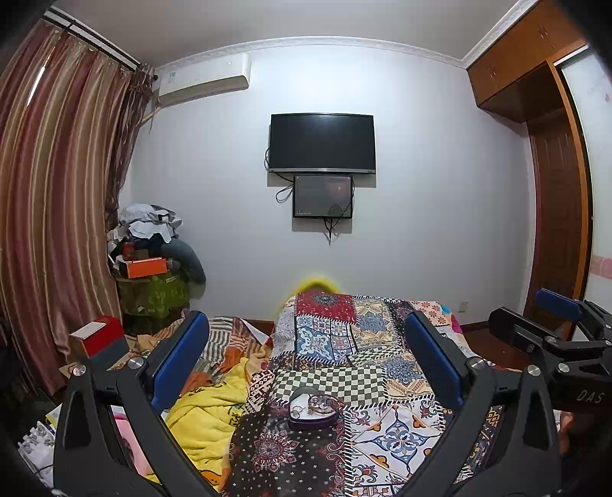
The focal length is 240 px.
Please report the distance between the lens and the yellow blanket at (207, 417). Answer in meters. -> 0.380 m
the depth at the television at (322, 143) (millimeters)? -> 1472 mm
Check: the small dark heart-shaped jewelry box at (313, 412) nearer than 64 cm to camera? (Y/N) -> Y
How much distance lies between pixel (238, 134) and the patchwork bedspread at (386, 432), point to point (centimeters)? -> 183.4 cm
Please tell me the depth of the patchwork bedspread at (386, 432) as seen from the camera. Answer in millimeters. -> 317 mm
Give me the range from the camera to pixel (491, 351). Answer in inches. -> 51.0 in
